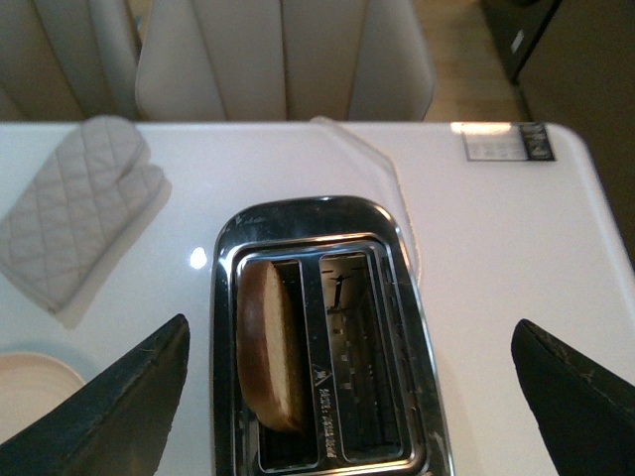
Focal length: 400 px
The separation between the fingertips and the toaster at pixel column 322, row 224 measures 21.7 centimeters.
Only counting the approach direction, the bread at pixel column 266, row 342 is forward of the fingertip plane by 8.0 centimeters.
The sideways and vertical offset from the gripper's axis to the bread at pixel column 266, row 342 is 3.5 centimeters to the left and 8.2 centimeters down.
